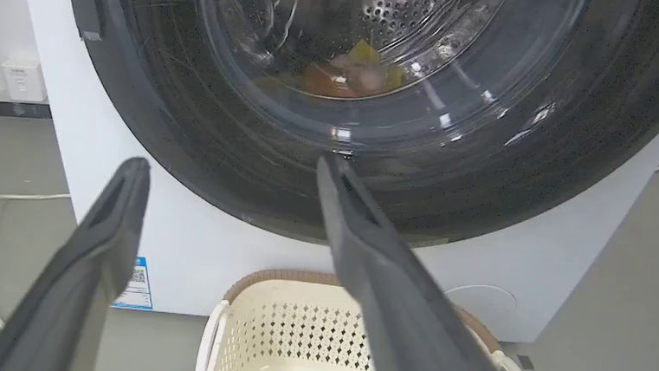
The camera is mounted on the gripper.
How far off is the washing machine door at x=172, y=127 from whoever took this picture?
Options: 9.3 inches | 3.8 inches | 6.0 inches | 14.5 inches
14.5 inches
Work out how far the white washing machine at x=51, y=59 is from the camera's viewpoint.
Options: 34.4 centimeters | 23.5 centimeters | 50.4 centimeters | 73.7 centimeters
34.4 centimeters
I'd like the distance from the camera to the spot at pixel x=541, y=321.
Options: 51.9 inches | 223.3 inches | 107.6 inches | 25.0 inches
25.0 inches
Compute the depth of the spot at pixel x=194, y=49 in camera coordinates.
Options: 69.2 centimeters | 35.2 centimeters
35.2 centimeters
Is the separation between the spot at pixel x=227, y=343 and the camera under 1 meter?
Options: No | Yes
Yes
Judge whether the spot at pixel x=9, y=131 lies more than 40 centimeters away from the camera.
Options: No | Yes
Yes
